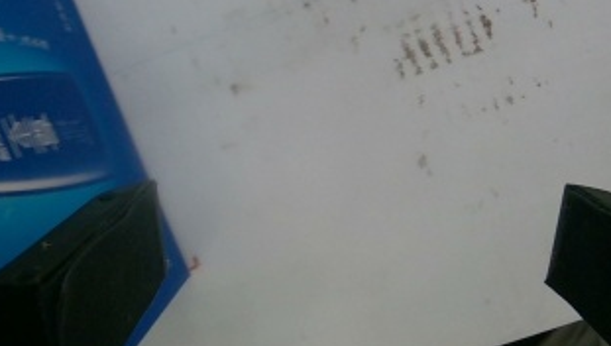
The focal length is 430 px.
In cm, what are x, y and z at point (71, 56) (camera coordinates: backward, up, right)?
(-26.7, 7.3, -14.6)

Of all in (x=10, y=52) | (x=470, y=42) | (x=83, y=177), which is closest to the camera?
(x=10, y=52)

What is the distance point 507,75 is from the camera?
29.7cm

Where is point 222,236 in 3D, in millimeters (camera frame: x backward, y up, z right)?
(-325, -48, -62)

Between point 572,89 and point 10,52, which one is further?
point 572,89

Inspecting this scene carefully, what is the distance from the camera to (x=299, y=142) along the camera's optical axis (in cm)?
31.0

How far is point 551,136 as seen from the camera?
0.304 meters

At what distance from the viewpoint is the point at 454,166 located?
1.017 feet

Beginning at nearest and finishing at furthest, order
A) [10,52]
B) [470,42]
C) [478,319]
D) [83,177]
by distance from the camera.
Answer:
1. [10,52]
2. [83,177]
3. [470,42]
4. [478,319]

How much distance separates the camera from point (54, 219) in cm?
20.3

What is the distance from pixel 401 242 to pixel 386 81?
0.120 m

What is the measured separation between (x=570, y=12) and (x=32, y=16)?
34.0 centimetres

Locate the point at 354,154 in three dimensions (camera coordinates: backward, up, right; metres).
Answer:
(-0.310, 0.014, 0.036)

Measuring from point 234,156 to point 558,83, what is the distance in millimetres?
237

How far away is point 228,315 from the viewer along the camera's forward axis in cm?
33.7

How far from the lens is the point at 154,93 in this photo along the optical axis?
0.306 metres

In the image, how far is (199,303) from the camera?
0.336 meters

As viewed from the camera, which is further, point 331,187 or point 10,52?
point 331,187

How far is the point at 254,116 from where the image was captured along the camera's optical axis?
307 millimetres

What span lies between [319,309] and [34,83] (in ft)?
0.798

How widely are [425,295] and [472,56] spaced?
0.182 m

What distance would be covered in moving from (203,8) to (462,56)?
183 mm

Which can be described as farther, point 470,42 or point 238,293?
point 238,293
